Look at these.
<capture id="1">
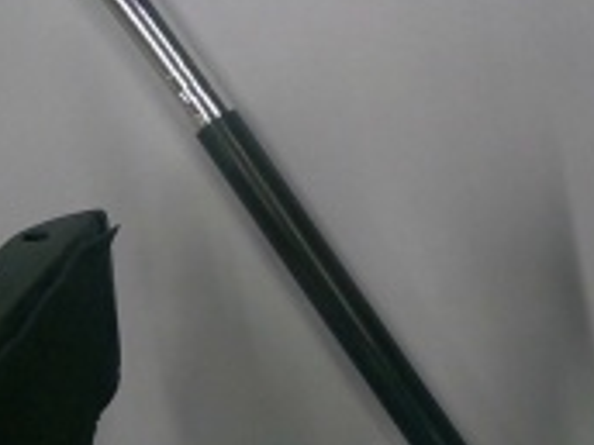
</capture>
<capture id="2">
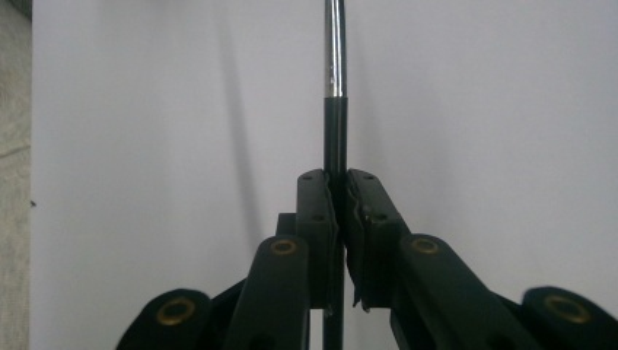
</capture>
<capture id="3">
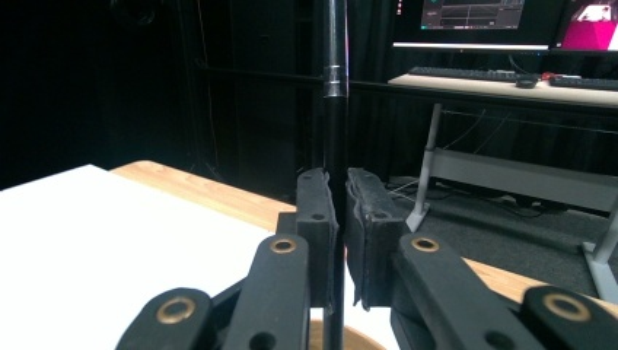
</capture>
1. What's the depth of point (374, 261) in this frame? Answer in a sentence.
The camera is 74 millimetres from point (374, 261).
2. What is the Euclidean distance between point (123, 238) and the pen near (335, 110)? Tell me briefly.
Roughly 370 millimetres.
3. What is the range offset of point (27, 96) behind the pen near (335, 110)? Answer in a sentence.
My estimate is 870 millimetres.
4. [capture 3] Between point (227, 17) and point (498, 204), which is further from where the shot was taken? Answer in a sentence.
Point (498, 204) is further away.
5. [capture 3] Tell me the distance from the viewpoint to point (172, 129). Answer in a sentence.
I'd estimate 1402 millimetres.
